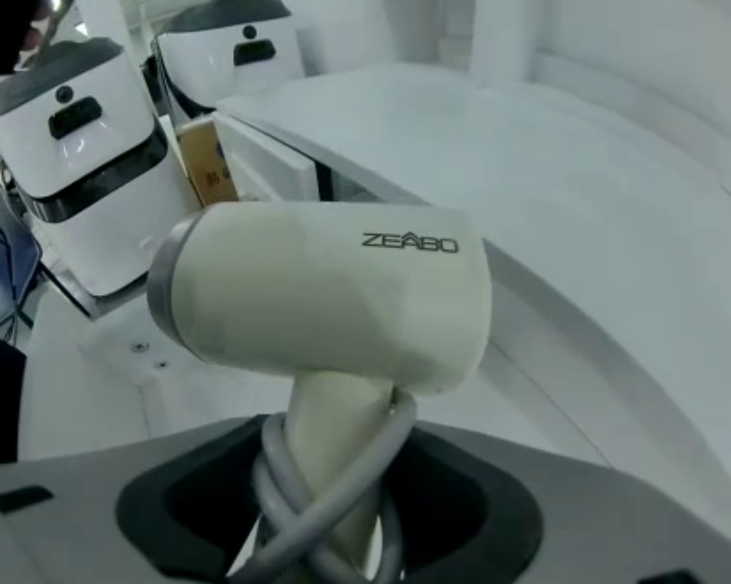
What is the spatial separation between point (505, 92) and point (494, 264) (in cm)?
43.2

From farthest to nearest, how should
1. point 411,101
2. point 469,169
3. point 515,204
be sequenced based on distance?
point 411,101 → point 469,169 → point 515,204

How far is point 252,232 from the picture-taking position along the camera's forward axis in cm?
8.1

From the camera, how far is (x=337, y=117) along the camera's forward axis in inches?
9.65

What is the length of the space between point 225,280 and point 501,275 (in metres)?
0.115

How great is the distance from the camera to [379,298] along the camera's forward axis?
77mm

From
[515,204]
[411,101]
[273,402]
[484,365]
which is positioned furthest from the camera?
[411,101]

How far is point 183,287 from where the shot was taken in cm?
7.7

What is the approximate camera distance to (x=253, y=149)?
0.278 metres

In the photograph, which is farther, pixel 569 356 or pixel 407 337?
pixel 569 356

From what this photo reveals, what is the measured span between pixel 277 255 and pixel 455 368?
2.58 inches

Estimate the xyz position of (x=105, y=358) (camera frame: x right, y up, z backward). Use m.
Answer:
(-0.209, -0.058, -0.154)

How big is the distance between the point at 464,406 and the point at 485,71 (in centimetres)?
50.4

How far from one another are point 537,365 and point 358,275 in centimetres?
17.8

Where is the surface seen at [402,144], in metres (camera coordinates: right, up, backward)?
(0.031, 0.115, -0.193)

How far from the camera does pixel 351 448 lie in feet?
0.256

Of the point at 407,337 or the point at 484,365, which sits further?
the point at 484,365

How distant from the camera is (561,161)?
188mm

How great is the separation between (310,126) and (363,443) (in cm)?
26.1

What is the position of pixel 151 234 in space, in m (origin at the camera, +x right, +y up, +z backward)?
(-0.701, 0.189, -0.700)

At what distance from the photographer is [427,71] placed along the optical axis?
0.474 m

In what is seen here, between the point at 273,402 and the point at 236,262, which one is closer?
the point at 236,262

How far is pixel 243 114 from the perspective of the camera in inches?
11.86
